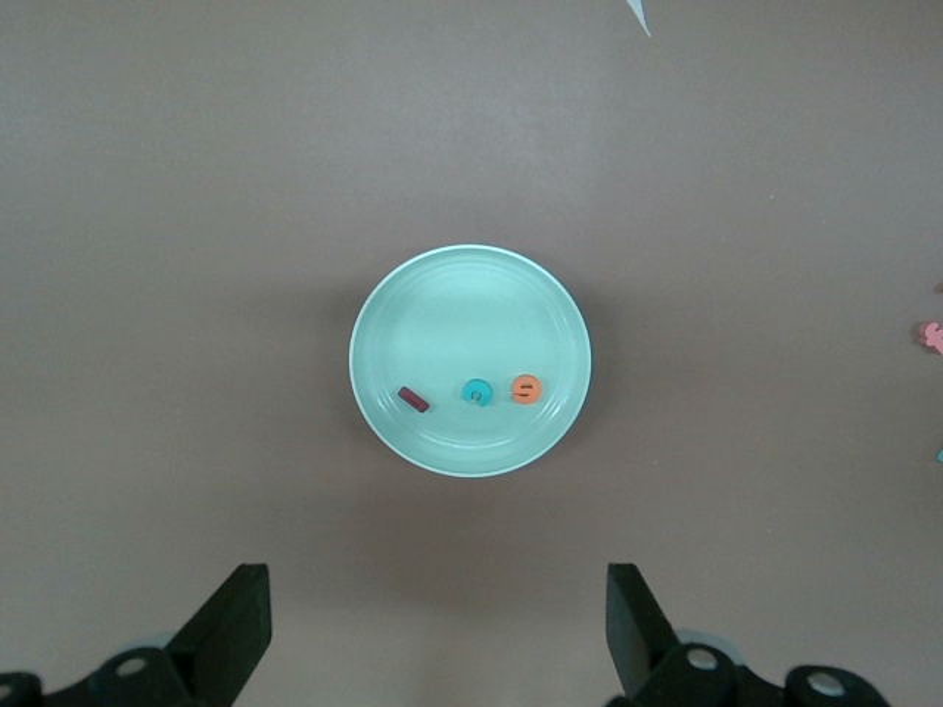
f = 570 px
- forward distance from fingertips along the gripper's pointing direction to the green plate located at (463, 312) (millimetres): 319
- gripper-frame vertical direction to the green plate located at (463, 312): up
